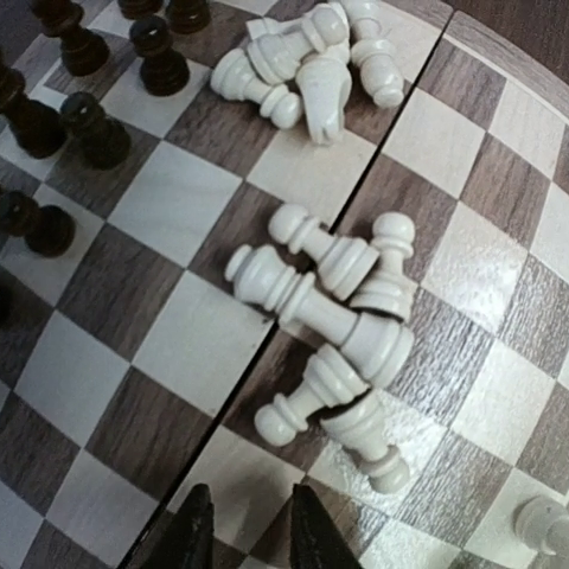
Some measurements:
Input: How far up or down in the gripper frame must the TCP shift to be aligned with the white pawn located at [331, 384], in centimetres?
Output: 3.1 up
Input: How far apart sideways are the gripper tips and the white pawn located at [331, 384], and in what direction, in centimetres?
Output: 1.8 to the right
Input: With 2.3 centimeters more along my pointing direction, would I still be short of the white pawn located at [331, 384]? True or false?
Output: false
Input: The cream-white pawn located at [358, 427] is on the left or the right of the end effector?
Output: right
Input: How far must I push the gripper forward so the fingertips line up with the cream-white pawn located at [358, 427], in centimetres? Leave out the unit.
Output: 0.6
